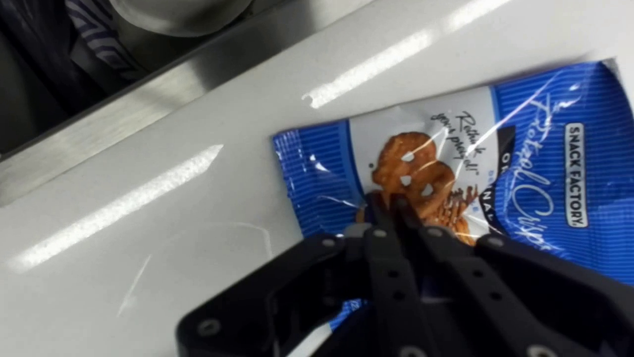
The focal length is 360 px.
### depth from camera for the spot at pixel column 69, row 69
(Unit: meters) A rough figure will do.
0.32 m.

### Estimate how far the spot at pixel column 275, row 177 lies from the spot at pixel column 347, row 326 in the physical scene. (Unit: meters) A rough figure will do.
0.11 m.

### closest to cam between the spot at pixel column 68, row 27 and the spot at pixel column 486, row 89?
The spot at pixel column 486, row 89.

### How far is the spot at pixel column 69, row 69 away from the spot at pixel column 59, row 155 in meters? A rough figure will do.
0.20 m.

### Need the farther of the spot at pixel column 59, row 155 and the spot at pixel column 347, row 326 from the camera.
The spot at pixel column 59, row 155.

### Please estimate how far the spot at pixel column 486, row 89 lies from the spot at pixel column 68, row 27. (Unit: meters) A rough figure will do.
0.34 m.

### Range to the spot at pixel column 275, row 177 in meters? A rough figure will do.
0.19 m.

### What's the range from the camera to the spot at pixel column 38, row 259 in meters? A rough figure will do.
0.18 m.

